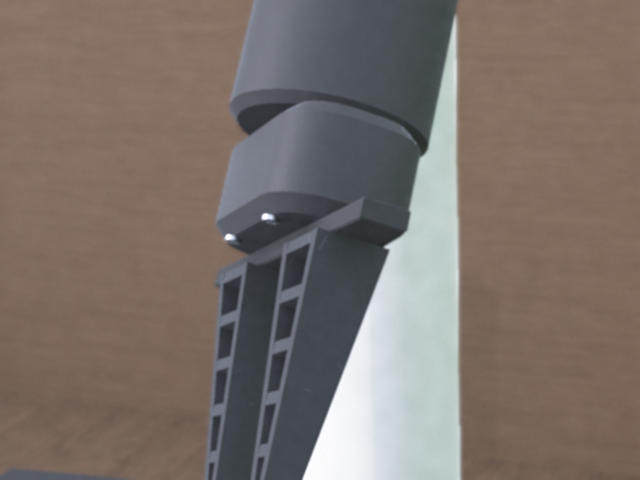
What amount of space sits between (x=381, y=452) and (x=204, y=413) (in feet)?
12.744

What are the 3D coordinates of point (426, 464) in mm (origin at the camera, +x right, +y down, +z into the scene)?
(50, 105, 739)

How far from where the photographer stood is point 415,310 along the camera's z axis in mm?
715

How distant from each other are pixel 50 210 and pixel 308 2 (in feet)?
14.191

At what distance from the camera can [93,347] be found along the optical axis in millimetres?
4714

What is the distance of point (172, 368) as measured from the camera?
459.8cm

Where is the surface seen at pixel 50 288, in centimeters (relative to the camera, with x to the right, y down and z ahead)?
(-81.3, 14.6, 474.6)

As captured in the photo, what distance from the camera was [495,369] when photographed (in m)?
4.132

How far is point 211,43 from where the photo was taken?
433.7 cm

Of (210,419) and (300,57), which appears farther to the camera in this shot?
(210,419)

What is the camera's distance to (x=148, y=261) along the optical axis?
4566mm

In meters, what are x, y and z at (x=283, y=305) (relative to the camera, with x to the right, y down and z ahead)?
(-0.010, 0.018, 0.426)

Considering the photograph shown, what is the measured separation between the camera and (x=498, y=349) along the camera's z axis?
4.118 meters

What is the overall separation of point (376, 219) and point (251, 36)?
0.290 feet

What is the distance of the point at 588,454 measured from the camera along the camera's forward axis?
405.8cm

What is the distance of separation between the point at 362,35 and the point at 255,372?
0.336 ft

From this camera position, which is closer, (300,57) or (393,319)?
(300,57)

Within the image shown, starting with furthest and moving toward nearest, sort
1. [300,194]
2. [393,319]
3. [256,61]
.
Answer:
[393,319], [256,61], [300,194]

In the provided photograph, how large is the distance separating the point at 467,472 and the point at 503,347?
1.108 feet

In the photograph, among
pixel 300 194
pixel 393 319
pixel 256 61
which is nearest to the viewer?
pixel 300 194

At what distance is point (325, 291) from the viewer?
0.410 meters

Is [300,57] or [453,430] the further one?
[453,430]

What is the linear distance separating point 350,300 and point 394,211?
3.1 cm
